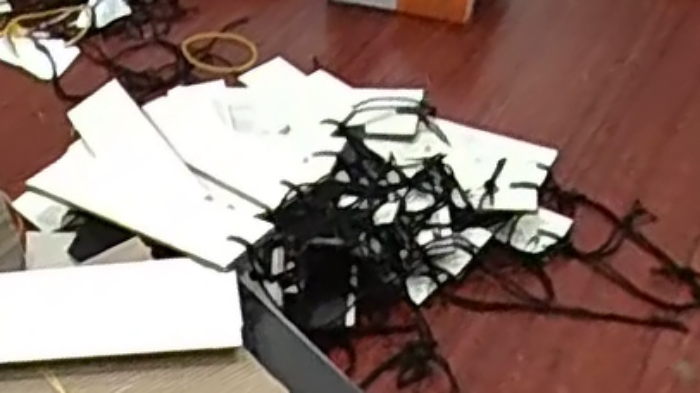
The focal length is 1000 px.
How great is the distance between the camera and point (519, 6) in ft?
2.384

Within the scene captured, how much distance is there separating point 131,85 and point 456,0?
0.225 metres

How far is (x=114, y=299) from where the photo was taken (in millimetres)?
395

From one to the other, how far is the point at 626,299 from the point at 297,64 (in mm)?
254

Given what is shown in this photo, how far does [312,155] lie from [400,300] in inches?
3.24

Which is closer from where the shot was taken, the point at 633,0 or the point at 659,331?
the point at 659,331

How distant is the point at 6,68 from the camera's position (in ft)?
2.054

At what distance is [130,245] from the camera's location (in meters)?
0.429

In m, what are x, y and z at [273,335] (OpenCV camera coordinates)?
(-0.033, 0.060, 0.432)

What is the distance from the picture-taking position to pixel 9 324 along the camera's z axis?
37.7 cm

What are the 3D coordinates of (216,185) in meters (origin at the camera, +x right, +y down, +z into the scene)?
(-0.061, -0.005, 0.456)

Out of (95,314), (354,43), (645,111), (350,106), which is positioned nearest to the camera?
(95,314)

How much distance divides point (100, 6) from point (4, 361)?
355 millimetres

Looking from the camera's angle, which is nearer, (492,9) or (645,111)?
(645,111)

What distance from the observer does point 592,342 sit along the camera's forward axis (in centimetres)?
48.0

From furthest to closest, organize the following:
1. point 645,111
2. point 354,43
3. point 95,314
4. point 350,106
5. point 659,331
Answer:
1. point 354,43
2. point 645,111
3. point 350,106
4. point 659,331
5. point 95,314

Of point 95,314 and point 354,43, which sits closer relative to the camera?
point 95,314

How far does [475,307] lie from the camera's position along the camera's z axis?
19.49 inches

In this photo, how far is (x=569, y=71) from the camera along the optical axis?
26.48 inches

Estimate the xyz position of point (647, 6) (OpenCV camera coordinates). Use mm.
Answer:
(213, -137, 750)

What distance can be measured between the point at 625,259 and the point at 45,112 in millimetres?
343

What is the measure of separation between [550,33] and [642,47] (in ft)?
0.198

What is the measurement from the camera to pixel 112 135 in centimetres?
51.0
